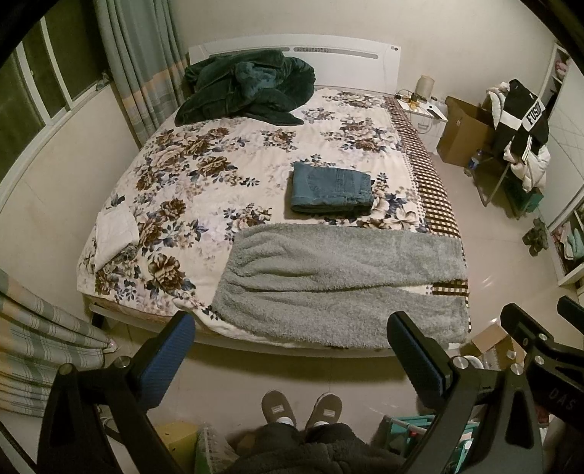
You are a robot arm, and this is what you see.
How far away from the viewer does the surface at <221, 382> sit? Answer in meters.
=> Close to 1.03 metres.
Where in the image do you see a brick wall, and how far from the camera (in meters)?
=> No brick wall in view, so I can't say.
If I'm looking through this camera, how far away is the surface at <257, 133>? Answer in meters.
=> 1.31 metres from the camera.
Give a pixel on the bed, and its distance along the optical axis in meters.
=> <250, 145>, 1.24 metres
